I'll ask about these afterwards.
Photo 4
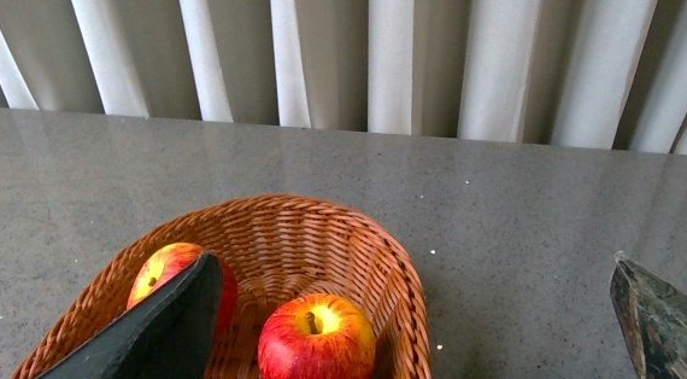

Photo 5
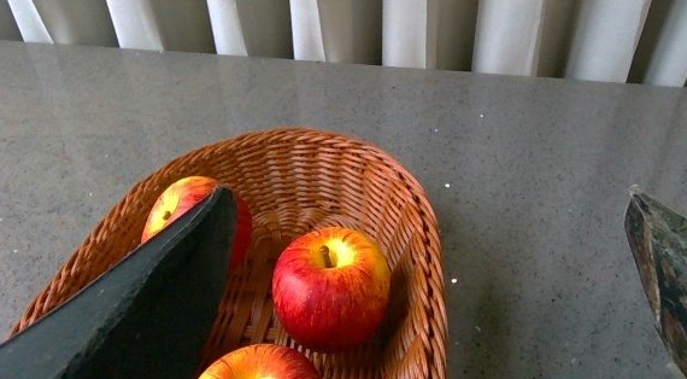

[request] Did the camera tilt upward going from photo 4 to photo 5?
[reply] no
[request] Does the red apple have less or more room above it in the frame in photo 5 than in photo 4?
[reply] less
